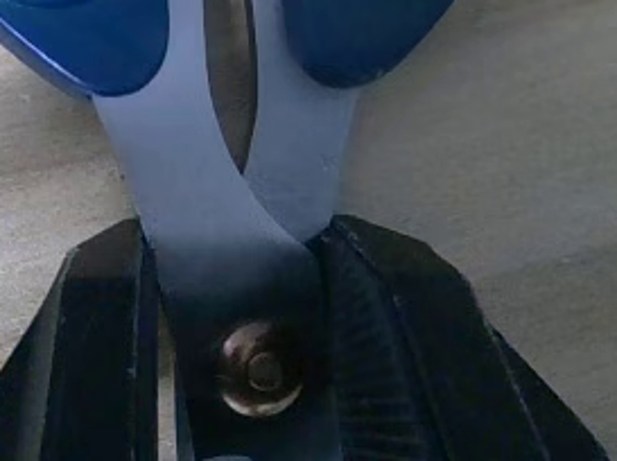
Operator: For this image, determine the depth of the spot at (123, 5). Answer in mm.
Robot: 85 mm
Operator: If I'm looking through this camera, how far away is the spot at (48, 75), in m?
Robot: 0.085 m
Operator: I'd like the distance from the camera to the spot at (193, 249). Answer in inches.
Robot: 3.6 in
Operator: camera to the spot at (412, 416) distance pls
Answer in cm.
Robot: 7.1 cm
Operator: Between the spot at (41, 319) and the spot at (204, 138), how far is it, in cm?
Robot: 2.6 cm
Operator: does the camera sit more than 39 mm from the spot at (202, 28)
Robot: yes
